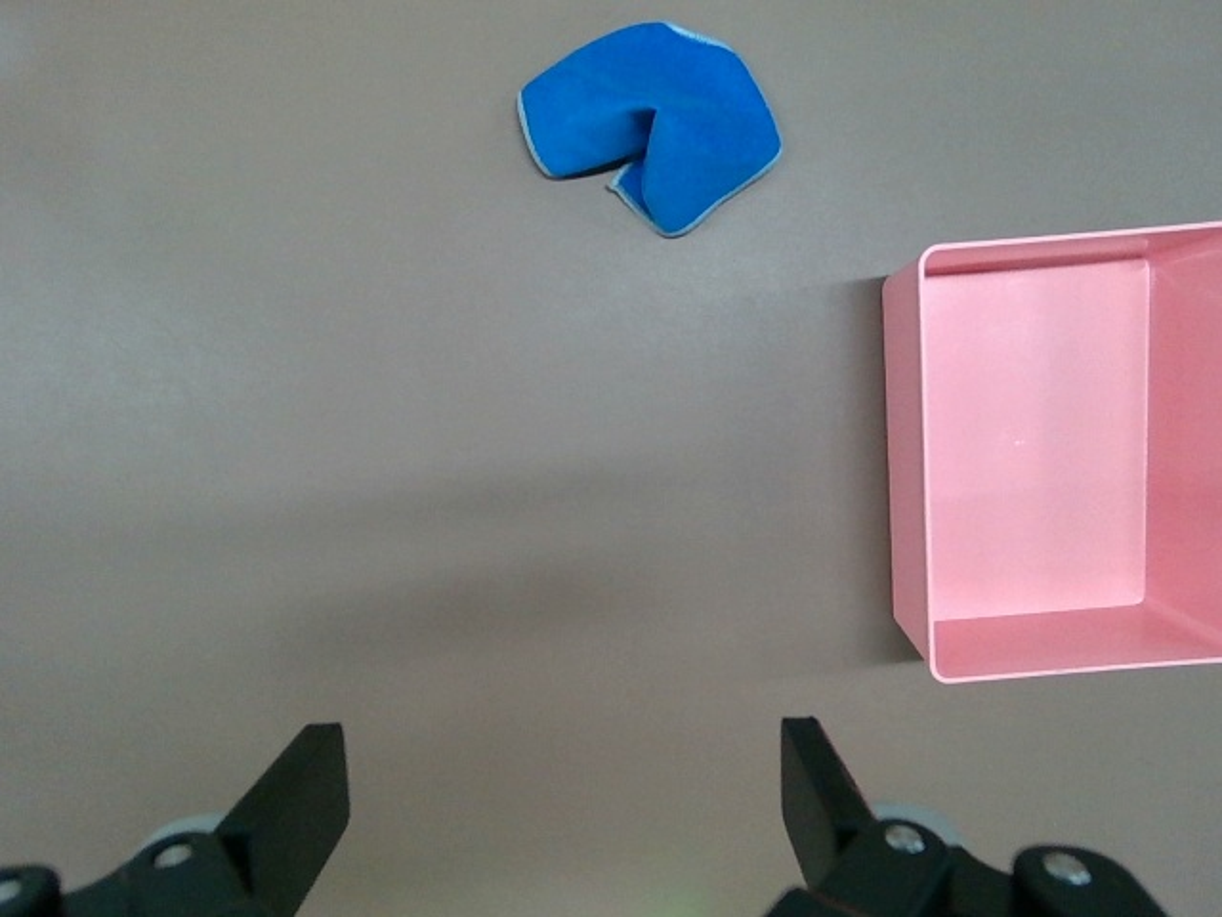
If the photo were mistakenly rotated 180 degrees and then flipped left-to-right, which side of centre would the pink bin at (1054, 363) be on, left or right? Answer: right
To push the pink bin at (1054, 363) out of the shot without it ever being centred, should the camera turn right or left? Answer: left
